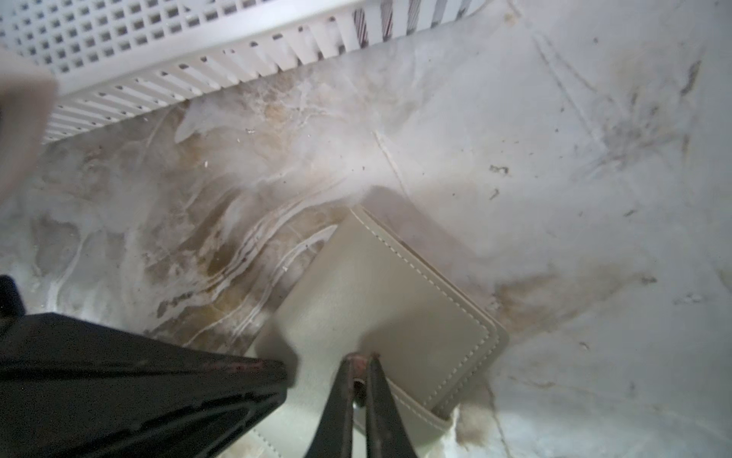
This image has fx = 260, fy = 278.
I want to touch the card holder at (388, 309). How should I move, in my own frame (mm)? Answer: 10 millimeters to the right, 17 millimeters up, 13 millimeters forward
